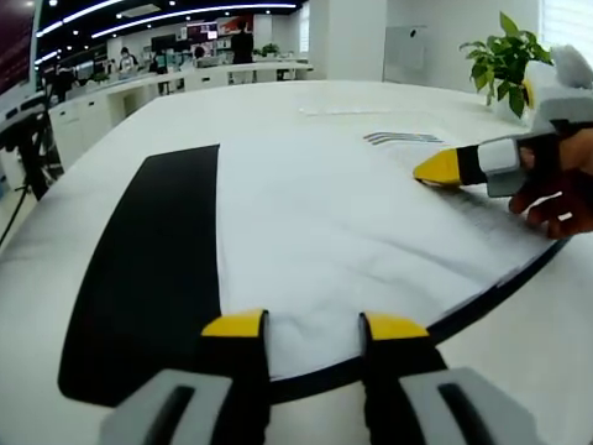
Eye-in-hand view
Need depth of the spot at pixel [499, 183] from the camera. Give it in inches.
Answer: 6.0 inches or so.
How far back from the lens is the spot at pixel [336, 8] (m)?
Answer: Approximately 1.983 meters.
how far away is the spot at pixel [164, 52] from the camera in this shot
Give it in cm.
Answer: Maybe 401.0 centimeters.
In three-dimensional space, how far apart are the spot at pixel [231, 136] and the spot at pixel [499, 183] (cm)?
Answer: Close to 34.3 centimeters.
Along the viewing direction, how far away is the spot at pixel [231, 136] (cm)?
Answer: 36.2 centimeters or so.
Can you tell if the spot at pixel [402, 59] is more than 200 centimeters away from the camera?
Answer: yep
